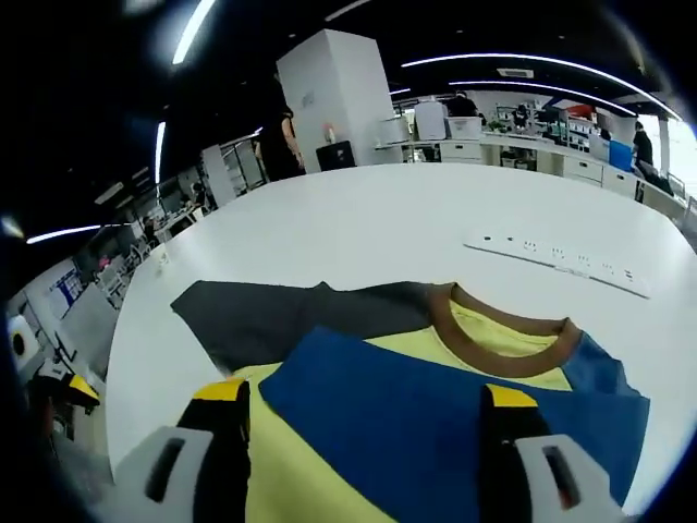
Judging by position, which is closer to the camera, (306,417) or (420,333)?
(306,417)

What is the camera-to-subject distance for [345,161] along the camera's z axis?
2216mm

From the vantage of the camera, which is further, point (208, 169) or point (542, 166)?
point (208, 169)

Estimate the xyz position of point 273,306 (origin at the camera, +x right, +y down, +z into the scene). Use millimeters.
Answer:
(-103, 32, 257)

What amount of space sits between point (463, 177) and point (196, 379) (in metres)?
0.728

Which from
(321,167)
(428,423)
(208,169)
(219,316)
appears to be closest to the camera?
(428,423)

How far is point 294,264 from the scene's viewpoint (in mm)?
337

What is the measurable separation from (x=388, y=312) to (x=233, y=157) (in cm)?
611.6

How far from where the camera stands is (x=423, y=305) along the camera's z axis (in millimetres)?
201

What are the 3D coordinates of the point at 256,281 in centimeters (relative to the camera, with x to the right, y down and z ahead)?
(-15.7, 0.2, 32.1)

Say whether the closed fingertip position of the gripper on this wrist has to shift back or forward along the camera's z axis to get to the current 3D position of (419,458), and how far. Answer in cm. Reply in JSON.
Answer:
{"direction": "back", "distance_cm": 2.7}

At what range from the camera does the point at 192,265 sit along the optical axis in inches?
18.75

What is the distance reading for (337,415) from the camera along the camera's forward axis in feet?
0.439

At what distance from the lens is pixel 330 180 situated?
34.57 inches

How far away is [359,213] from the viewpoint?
459mm

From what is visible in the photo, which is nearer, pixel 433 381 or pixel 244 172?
pixel 433 381

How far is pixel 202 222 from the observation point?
102.8 centimetres

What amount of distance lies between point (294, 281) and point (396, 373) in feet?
0.634

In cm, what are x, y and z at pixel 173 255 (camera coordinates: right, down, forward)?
(-70.6, -9.3, 65.2)

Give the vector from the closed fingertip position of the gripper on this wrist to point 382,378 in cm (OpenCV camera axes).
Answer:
(0.4, 1.4, 2.4)

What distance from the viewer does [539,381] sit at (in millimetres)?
114

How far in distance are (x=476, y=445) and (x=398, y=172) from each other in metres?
0.796

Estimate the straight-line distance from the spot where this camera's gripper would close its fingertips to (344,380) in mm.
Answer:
41

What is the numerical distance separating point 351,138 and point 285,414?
2.571m

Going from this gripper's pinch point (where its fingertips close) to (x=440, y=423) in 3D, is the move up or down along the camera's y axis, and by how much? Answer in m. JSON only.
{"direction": "down", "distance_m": 0.033}

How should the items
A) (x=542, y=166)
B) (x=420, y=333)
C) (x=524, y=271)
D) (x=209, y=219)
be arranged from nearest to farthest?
(x=420, y=333) → (x=524, y=271) → (x=209, y=219) → (x=542, y=166)

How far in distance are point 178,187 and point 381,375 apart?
5958mm
